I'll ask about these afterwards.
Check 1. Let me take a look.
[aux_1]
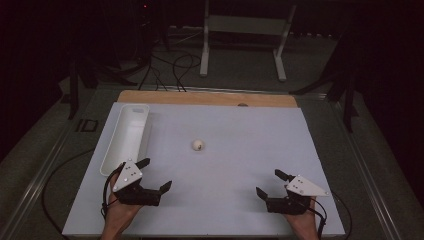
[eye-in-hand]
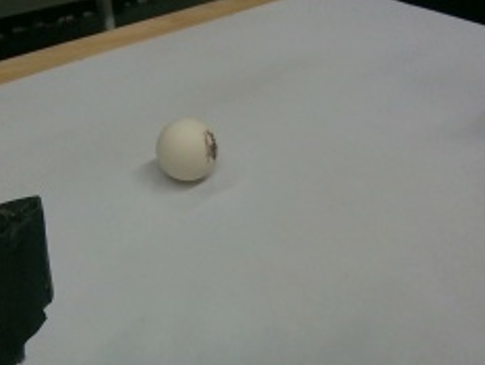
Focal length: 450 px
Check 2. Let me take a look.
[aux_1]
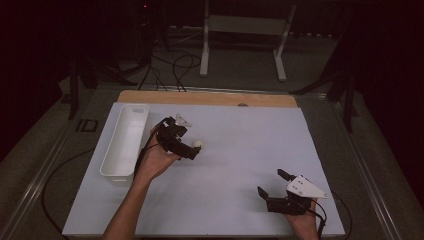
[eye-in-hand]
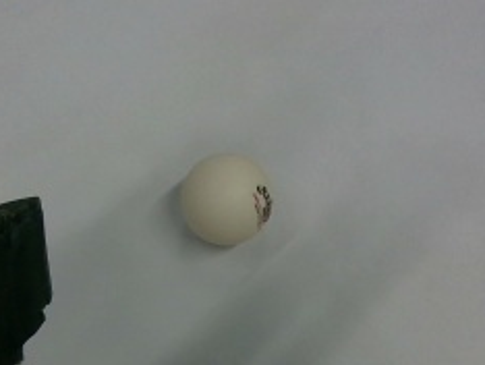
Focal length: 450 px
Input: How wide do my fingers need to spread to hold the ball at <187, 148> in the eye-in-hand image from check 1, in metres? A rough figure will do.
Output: 0.04 m
